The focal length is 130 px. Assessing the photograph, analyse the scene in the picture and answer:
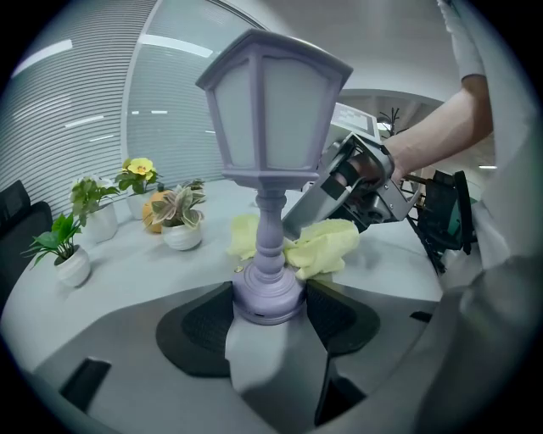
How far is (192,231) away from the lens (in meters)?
0.152

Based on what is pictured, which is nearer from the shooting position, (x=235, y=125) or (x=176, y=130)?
(x=235, y=125)

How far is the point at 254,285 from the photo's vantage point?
9.2cm

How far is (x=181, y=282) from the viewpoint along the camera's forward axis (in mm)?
115

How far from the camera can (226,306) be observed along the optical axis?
7.6cm

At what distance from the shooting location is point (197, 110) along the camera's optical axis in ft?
1.927

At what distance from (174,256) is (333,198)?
0.691 feet

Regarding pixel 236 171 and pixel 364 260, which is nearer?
pixel 236 171

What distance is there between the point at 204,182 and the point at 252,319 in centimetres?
87.9

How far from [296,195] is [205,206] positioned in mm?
331

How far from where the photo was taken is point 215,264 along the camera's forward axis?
146mm

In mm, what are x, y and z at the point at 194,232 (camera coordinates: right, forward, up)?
(-104, 156, -20)

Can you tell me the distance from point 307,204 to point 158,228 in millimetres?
260

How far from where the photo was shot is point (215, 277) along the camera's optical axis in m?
0.128

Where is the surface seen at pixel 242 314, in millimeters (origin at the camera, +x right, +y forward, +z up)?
(-25, 90, -81)

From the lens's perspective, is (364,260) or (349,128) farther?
(364,260)

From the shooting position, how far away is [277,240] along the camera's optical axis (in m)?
0.080

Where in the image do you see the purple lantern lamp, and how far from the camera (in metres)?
(270, 118), 0.040 metres
